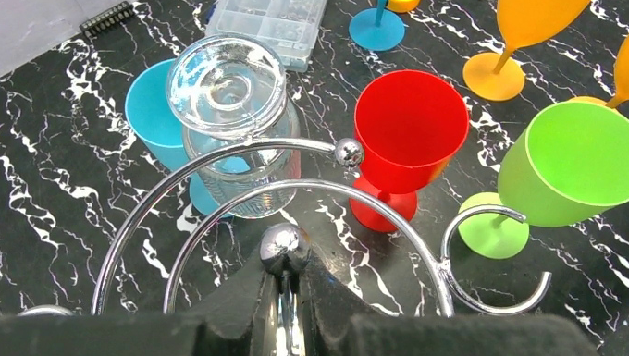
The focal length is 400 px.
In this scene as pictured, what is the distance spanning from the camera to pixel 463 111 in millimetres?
302

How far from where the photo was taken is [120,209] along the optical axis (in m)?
0.445

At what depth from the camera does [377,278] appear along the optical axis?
0.412 meters

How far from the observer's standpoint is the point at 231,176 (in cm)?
19.7

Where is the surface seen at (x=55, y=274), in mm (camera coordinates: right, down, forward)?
(-281, 104, 413)

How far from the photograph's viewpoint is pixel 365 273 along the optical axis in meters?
0.415

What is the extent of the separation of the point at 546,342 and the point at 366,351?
0.048ft

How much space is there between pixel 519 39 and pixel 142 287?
18.61 inches

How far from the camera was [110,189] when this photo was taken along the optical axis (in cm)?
45.6

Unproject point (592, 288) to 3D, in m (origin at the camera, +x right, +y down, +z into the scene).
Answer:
(0.280, 0.112, 0.408)

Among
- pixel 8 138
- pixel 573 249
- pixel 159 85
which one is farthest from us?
pixel 8 138

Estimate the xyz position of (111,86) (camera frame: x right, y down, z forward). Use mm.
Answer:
(-269, -121, 520)

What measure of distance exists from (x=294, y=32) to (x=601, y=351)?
472 millimetres

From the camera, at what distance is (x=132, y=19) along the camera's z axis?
22.47 inches

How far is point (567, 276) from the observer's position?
41.4 cm

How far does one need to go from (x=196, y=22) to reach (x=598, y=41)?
0.538 m

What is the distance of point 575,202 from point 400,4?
386mm

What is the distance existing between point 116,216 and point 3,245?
0.429ft

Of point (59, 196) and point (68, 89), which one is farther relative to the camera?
point (68, 89)

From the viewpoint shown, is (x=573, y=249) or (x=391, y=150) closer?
(x=391, y=150)

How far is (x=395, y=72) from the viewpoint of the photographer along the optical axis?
316 millimetres

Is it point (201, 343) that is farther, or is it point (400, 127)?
point (400, 127)

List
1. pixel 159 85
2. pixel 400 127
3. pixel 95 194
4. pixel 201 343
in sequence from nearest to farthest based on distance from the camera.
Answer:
pixel 201 343 < pixel 159 85 < pixel 400 127 < pixel 95 194
